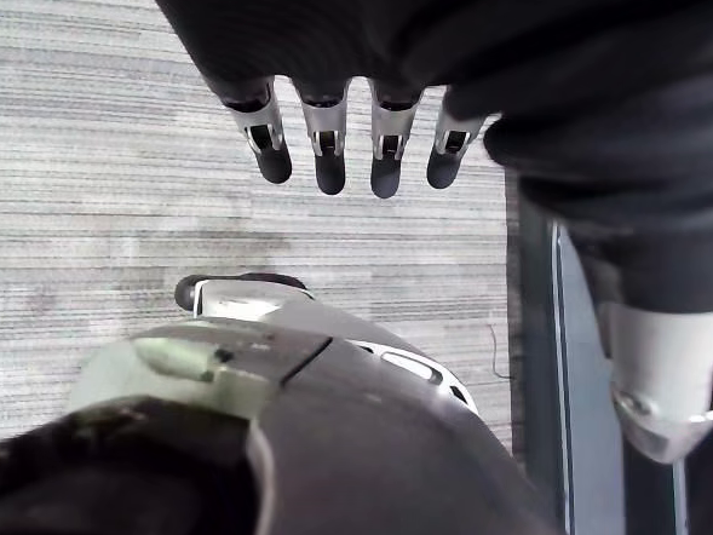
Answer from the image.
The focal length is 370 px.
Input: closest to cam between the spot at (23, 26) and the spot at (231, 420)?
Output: The spot at (231, 420).
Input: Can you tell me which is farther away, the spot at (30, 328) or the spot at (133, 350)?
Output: The spot at (30, 328).
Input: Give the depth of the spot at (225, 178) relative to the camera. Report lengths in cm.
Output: About 54.8 centimeters.
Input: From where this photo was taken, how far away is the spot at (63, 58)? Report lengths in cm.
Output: About 51.4 centimeters.
